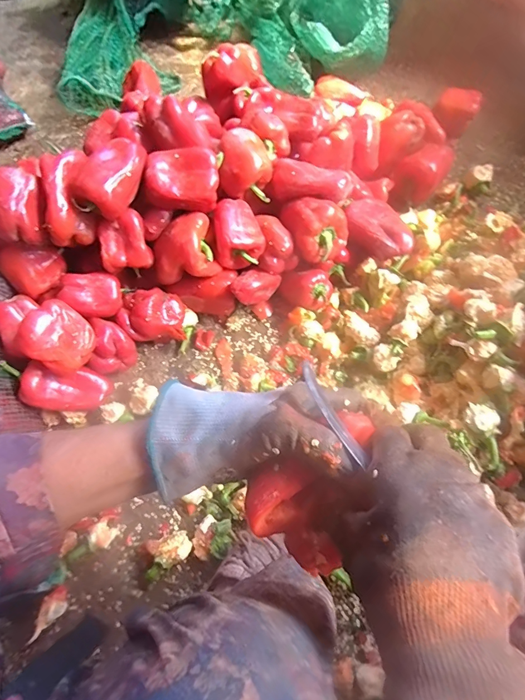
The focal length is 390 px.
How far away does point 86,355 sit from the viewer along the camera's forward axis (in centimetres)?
50.3

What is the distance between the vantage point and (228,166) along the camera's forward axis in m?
0.514

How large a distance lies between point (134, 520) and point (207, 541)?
0.103 meters

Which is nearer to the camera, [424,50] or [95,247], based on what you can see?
[95,247]

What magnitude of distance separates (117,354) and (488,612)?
0.487m

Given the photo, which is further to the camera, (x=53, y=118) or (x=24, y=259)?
(x=53, y=118)

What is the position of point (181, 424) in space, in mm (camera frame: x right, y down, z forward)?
(-50, 46, 239)

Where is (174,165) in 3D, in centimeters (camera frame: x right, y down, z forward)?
(-11.0, -22.9, 48.3)

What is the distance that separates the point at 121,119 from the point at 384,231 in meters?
0.378

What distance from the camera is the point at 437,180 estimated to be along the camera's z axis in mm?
628

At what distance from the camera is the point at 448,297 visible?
20.95 inches

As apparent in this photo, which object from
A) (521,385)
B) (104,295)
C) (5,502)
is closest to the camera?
(5,502)

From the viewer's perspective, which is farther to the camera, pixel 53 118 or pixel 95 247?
pixel 53 118

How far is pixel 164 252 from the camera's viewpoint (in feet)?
1.781

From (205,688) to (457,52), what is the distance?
0.966 meters

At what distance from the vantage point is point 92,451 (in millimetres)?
237

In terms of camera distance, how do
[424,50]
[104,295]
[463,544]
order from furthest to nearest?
1. [424,50]
2. [104,295]
3. [463,544]

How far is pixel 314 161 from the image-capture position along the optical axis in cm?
57.6

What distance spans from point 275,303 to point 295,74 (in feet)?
1.193

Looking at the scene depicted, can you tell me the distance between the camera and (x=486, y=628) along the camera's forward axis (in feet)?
0.571

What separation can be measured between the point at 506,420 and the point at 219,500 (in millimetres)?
371

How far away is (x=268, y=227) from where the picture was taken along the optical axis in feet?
1.871

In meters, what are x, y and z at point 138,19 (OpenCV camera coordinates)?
(-0.202, -0.539, 0.634)
